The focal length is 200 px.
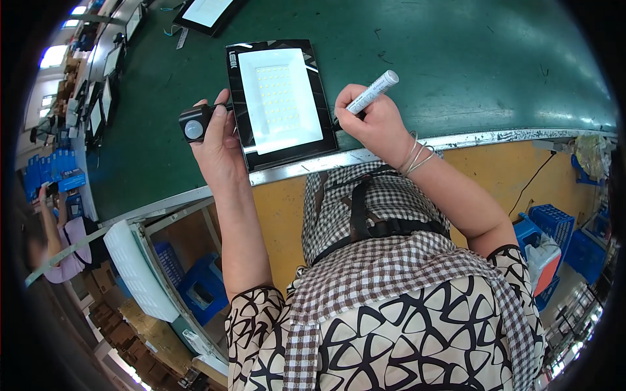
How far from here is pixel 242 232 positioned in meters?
0.254

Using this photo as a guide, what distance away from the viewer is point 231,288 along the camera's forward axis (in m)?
0.279

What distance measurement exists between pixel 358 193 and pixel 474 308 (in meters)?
0.259

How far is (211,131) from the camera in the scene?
195 mm

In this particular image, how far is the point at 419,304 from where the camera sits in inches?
5.71

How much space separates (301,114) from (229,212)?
165 mm

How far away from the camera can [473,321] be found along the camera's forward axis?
11.2cm

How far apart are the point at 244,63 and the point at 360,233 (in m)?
0.288

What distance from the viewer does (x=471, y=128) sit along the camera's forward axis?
0.841ft

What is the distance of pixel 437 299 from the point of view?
0.140 meters

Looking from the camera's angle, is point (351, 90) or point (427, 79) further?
point (427, 79)

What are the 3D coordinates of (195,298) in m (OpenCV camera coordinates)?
(-0.842, 0.695, 1.025)

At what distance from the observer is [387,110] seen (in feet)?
0.673

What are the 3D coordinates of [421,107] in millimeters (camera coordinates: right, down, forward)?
(162, -139, 265)

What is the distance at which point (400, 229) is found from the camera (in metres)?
0.258

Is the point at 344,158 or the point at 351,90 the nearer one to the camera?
the point at 351,90

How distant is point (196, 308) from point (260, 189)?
956mm

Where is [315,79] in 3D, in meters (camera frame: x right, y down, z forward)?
(-0.007, -0.168, 0.255)

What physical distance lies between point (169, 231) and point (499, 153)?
287.4 cm

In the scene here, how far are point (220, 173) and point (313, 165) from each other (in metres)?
0.143
